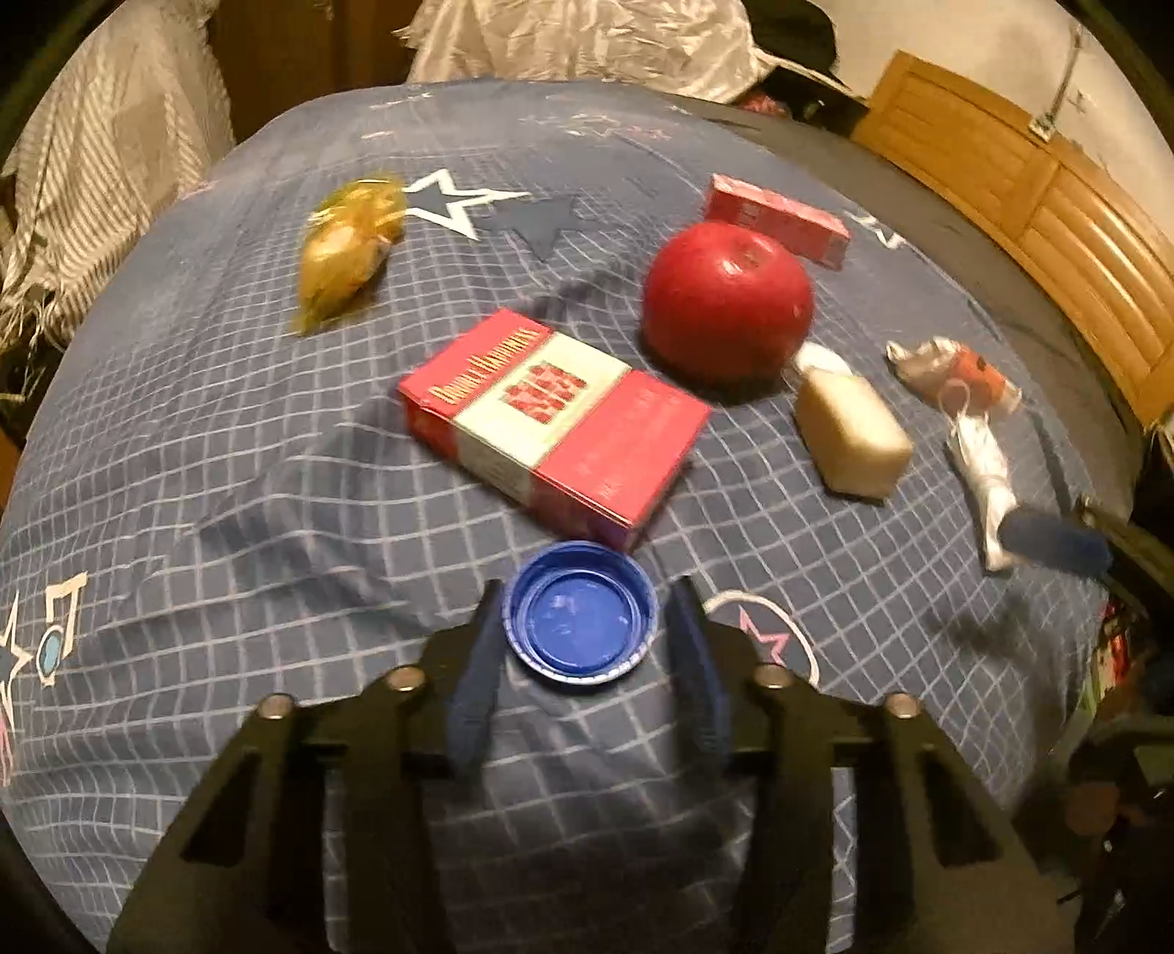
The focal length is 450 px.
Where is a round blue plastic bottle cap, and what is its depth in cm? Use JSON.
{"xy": [579, 611], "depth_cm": 10.8}
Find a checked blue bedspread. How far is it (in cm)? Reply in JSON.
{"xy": [220, 456], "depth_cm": 12.5}
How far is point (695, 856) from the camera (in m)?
0.083
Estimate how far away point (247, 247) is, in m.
0.206
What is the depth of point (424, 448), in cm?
13.8
